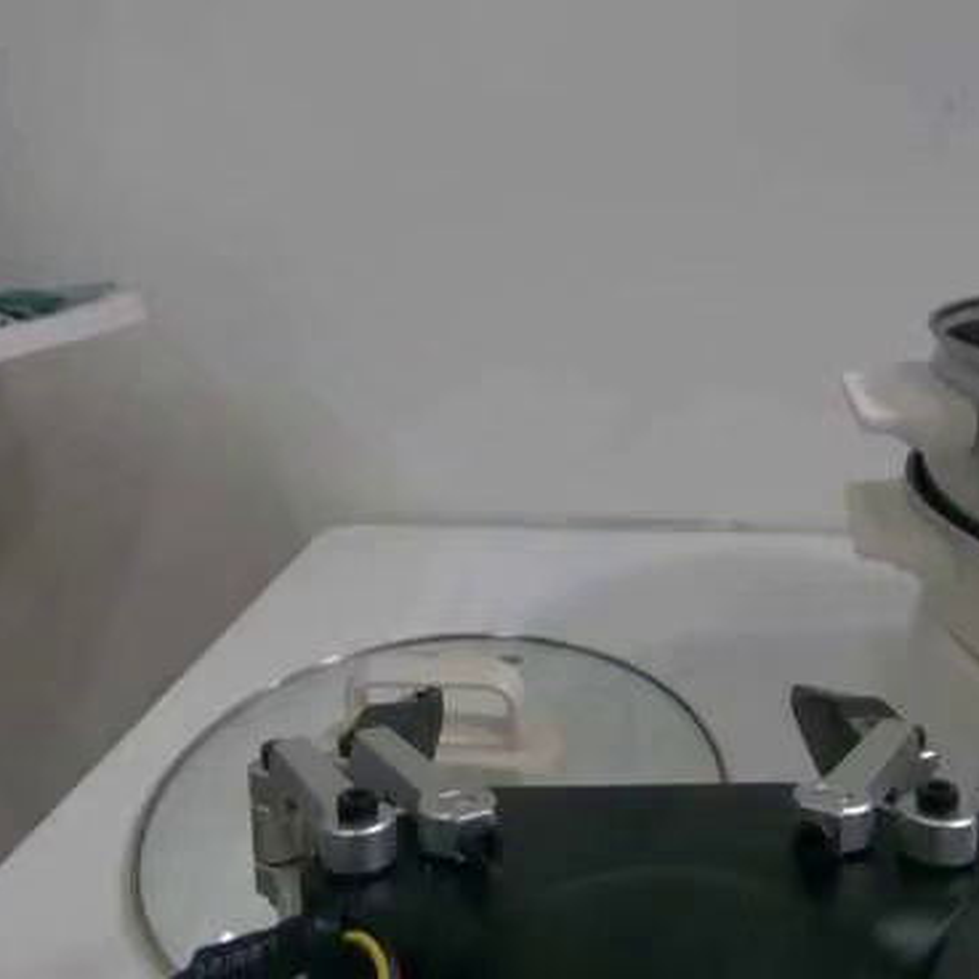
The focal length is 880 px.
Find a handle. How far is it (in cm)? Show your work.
Pixel: (905, 405)
Opposite edges: (851, 412), (971, 404)
Apparent size = sqrt((971 - 851)^2 + (412 - 404)^2) = 120 px
True size: about 4.6 cm
Depth = focal length * true size / apparent size = 880 * 4.6 / 120 = 33.7 cm
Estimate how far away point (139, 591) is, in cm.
82.5
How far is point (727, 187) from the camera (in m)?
0.640
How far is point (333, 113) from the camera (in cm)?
65.3
